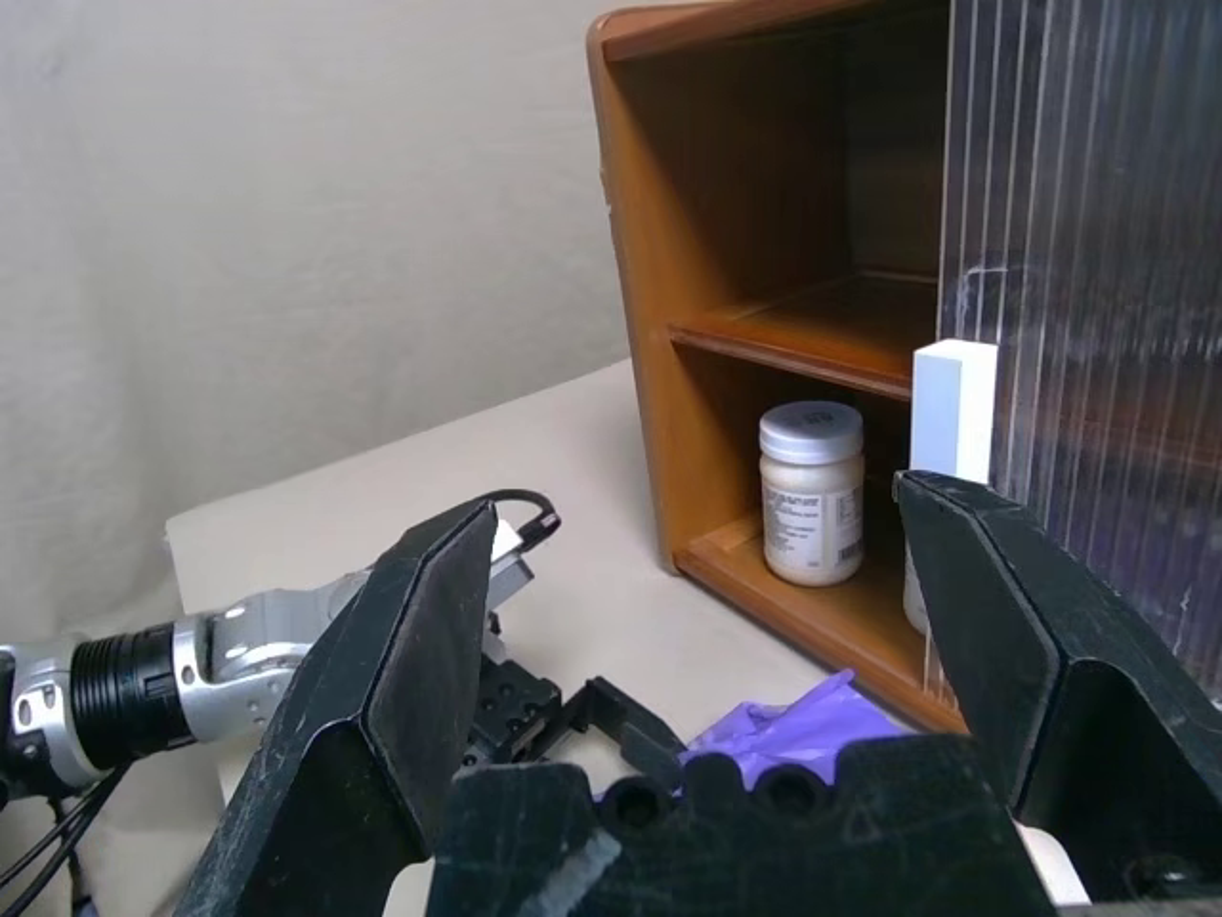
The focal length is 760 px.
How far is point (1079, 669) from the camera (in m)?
0.067
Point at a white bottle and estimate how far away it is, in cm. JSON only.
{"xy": [812, 467], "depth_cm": 42.9}
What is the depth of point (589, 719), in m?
0.386
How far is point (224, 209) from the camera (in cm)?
73.6
